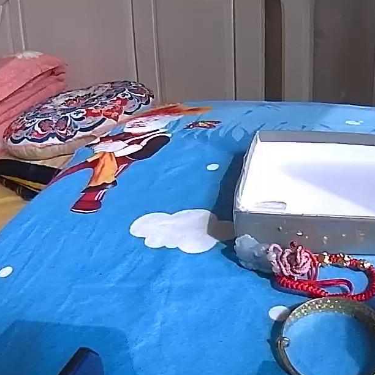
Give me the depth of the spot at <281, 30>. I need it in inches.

34.0 in, roughly.

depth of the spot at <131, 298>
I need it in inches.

About 9.3 in.

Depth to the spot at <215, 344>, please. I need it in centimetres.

Around 19.2 cm.

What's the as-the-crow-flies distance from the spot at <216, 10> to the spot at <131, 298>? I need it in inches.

35.3 in or so.

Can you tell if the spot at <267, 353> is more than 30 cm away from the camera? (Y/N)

N

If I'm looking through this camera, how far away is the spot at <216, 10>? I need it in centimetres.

It's roughly 93.8 cm from the lens.

